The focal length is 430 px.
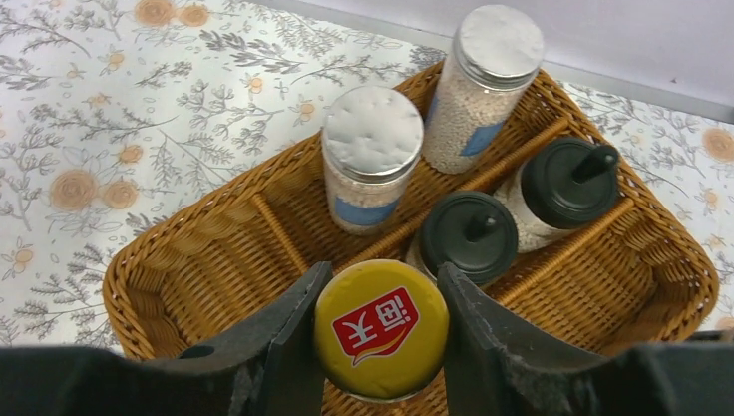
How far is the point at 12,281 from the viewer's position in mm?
363

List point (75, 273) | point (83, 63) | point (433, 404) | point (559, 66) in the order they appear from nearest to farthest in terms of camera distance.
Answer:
1. point (433, 404)
2. point (75, 273)
3. point (83, 63)
4. point (559, 66)

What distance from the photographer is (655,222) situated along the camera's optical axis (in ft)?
1.129

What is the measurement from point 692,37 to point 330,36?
361 mm

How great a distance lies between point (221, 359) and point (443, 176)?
1.154ft

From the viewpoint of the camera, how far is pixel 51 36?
440mm

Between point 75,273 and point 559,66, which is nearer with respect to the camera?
point 75,273

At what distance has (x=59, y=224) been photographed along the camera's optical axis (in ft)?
1.247

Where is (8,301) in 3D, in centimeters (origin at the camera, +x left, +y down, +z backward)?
(28.9, 7.6, -35.7)

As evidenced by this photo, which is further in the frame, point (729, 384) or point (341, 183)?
point (341, 183)

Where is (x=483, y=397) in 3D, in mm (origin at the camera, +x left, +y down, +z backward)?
(-20, 32, -72)

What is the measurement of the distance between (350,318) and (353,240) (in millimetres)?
282

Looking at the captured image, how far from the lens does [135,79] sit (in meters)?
0.430

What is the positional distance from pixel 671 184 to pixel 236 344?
483 millimetres

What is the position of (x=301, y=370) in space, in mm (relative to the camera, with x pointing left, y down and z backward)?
(14, 34, -91)

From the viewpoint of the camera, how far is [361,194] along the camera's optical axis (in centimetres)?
26.5

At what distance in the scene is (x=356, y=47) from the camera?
1.495 ft

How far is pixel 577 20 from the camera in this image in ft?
1.385

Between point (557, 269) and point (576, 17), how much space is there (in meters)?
0.251

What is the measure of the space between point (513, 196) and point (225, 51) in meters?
0.319

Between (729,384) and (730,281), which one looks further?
(730,281)

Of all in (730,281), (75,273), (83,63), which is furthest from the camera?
(83,63)

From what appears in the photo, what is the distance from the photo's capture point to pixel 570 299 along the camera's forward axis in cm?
37.3
